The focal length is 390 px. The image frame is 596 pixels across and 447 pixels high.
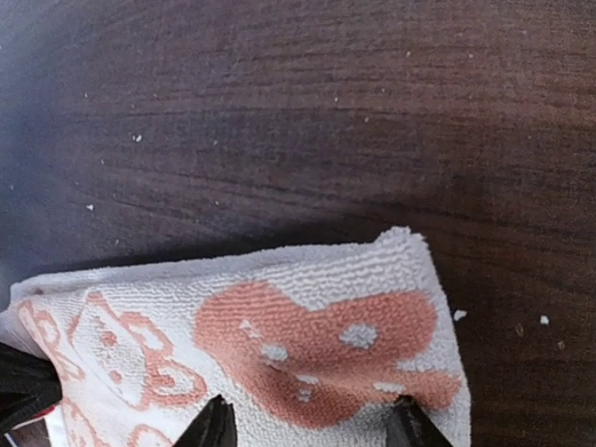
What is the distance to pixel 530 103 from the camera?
7.8 cm

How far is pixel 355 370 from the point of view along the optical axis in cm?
9.2

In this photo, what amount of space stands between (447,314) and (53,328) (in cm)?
17.5

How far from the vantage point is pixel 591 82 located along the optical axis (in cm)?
6.9

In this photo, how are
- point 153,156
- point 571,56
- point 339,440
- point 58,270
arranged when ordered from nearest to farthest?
point 571,56
point 339,440
point 153,156
point 58,270

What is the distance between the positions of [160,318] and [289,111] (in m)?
0.08

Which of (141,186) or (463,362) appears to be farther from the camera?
(141,186)

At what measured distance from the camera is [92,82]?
163mm

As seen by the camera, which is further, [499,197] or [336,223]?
[336,223]

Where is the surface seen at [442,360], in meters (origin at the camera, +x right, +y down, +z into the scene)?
(0.033, 0.032, 0.083)

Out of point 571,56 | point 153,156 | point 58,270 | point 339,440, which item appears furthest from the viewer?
point 58,270

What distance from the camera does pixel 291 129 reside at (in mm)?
110

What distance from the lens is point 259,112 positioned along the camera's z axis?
0.12 metres

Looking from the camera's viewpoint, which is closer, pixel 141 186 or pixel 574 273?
pixel 574 273

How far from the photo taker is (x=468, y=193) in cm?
8.7

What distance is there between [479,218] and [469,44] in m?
0.04

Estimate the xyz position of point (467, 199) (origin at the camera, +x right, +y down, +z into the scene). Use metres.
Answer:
(0.041, -0.006, 0.087)

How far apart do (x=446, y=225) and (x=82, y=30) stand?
0.666 feet

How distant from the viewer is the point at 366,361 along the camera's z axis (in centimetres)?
8.9

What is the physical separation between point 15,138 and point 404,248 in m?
0.27

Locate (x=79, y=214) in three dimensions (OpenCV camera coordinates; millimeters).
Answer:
(-108, -4, 171)

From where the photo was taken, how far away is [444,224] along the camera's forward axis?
0.09 metres

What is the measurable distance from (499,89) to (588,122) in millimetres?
24
